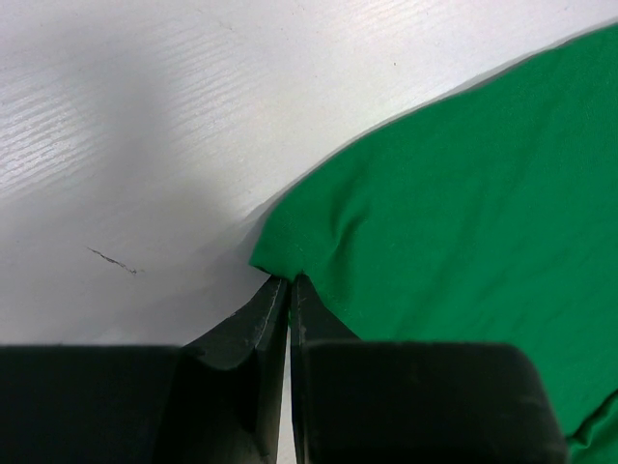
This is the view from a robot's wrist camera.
<question>How distant is the spot at (x=421, y=204) from the spot at (x=522, y=217) (inches)?</question>
<answer>approximately 2.7 in</answer>
<question>Quick one: depth of the spot at (x=409, y=306) (inches)?</question>
<answer>approximately 7.3 in</answer>
<question>the spot at (x=248, y=55) further from lens than the spot at (x=522, y=217)
Yes or no?</question>
<answer>no</answer>
<question>Let me know the depth of the spot at (x=228, y=273). I need it in inches.</question>
<answer>approximately 5.8 in</answer>
<question>Please report the distance between the lens and the spot at (x=409, y=284). I need it in inches.</question>
<answer>approximately 7.2 in</answer>
<question>Ranking the spot at (x=75, y=148) and the spot at (x=421, y=204) by distance from the camera, which comes out farther?</question>
<answer>the spot at (x=421, y=204)</answer>
<question>Any idea how far the spot at (x=75, y=148) is from the spot at (x=228, y=273) (inches)?</question>
<answer>approximately 2.6 in</answer>
